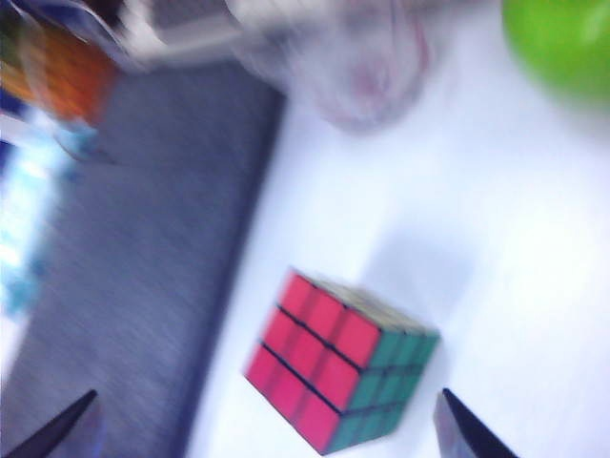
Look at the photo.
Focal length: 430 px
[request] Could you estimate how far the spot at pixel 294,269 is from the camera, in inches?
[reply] Estimated at 11.4 in.
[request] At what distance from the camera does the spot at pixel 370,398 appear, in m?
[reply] 0.188 m.
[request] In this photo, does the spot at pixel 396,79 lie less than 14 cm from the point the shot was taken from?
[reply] Nope.
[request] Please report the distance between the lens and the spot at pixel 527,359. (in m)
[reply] Maybe 0.191 m.
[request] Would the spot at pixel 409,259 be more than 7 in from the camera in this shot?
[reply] Yep.
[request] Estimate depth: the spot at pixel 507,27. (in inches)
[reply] It's about 7.1 in away.
